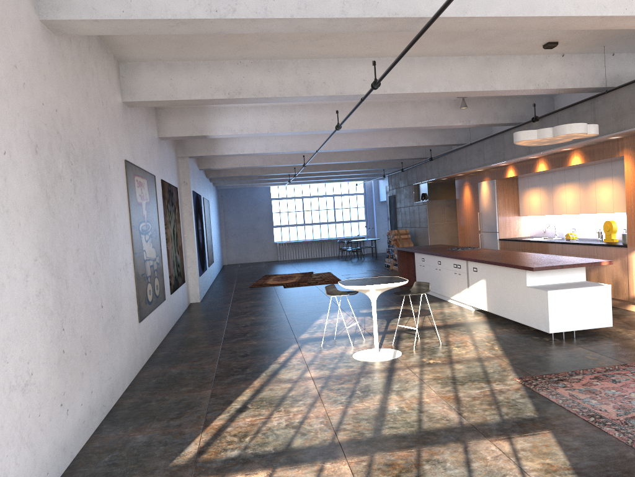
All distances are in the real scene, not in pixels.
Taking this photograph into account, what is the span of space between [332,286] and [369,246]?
1723cm

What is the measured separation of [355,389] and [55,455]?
2.76 m

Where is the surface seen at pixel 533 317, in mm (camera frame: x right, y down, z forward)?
(2610, 908, 7433)

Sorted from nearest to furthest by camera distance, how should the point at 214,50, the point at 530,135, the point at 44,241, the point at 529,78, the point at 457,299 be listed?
the point at 44,241 → the point at 214,50 → the point at 530,135 → the point at 529,78 → the point at 457,299

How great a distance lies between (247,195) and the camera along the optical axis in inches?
1026

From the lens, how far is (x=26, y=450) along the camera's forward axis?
11.5 feet

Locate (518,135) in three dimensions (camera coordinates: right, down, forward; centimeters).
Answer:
(243, -158, 754)

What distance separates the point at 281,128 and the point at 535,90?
458cm

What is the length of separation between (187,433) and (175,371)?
89.3 inches

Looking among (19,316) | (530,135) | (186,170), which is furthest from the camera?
(186,170)

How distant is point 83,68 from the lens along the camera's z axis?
17.9 ft

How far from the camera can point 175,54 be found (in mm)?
6954

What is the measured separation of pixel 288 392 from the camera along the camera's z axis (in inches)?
223

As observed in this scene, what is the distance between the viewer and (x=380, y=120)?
10.7m

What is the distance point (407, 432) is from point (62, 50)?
4429mm

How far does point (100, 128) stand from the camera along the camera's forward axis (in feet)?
19.5

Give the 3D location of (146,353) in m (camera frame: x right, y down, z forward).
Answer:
(-2.65, 1.39, 7.47)

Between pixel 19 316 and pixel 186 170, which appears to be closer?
pixel 19 316

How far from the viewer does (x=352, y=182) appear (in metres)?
27.0

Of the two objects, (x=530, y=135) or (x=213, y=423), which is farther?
(x=530, y=135)

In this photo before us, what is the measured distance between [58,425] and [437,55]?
6.50 meters

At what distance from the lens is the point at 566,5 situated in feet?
16.6

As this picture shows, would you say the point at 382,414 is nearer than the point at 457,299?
Yes
